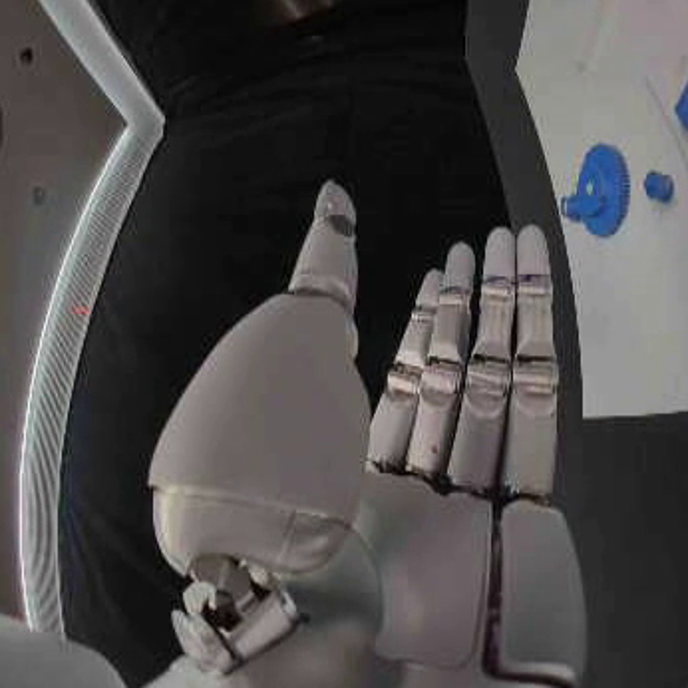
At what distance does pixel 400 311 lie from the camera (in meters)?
0.60

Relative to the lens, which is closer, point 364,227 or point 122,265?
point 364,227

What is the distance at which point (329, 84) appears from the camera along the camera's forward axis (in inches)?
36.56

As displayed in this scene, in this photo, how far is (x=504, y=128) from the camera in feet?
0.87

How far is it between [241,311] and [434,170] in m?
0.64

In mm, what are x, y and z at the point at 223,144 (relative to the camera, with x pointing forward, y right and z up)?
(1096, -594, 773)

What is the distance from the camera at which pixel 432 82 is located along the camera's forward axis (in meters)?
0.74

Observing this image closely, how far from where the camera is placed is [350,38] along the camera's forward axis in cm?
91.4

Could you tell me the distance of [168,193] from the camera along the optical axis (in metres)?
1.19

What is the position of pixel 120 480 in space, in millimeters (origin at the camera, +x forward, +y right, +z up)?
(792, -860, -441)

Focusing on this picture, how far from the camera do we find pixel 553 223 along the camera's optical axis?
201 millimetres

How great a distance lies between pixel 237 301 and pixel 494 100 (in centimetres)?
75.7

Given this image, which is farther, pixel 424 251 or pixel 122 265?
pixel 122 265

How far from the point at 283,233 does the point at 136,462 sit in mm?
845

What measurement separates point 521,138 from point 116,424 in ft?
4.58

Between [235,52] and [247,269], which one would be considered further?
[235,52]

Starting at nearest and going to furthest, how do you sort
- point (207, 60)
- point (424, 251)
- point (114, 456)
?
point (424, 251), point (114, 456), point (207, 60)

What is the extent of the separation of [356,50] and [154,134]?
64.43 inches

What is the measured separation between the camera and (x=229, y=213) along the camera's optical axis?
0.92 meters

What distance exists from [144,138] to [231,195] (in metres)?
1.38

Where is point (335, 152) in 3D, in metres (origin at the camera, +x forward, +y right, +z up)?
(0.803, -0.031, 0.508)

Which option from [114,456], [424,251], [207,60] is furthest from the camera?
[207,60]

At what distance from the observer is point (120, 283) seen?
1.15 m
